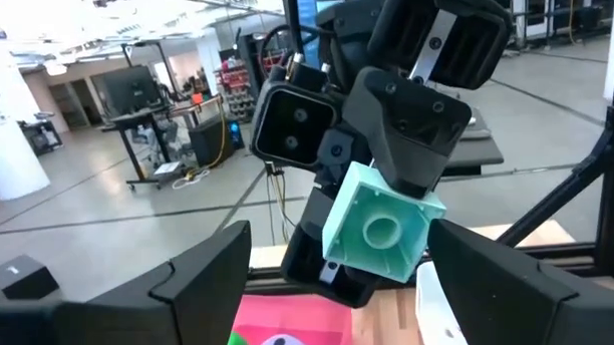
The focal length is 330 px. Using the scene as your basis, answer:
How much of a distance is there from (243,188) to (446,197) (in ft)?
7.201

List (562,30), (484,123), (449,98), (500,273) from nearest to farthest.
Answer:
(500,273)
(449,98)
(484,123)
(562,30)

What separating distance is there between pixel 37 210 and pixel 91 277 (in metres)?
2.756

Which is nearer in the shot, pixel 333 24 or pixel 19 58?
pixel 333 24

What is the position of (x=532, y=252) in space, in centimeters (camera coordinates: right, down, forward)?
(42.4, 15.0, 59.5)

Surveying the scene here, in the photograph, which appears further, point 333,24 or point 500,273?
point 333,24

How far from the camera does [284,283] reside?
69.1cm

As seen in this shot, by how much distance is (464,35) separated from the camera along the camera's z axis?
0.530ft

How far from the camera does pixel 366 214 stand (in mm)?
105

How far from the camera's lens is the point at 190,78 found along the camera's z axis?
5336 mm

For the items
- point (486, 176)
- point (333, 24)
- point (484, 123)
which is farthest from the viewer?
point (486, 176)

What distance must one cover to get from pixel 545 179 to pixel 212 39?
4.902m

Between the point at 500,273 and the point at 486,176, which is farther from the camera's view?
the point at 486,176

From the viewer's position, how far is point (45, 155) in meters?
5.929

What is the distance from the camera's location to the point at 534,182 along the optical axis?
250.7 centimetres

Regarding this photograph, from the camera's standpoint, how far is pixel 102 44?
17.312 ft

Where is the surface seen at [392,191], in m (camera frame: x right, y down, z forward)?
(0.027, 0.006, 0.101)

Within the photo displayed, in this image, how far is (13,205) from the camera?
4625mm

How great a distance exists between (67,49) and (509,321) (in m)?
6.723

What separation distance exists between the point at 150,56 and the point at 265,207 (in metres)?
3.674

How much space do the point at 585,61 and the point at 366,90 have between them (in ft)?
22.669

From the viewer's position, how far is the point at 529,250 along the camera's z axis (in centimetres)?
60.2

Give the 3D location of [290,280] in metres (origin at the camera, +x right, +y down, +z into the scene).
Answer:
(-0.010, 0.068, 0.204)
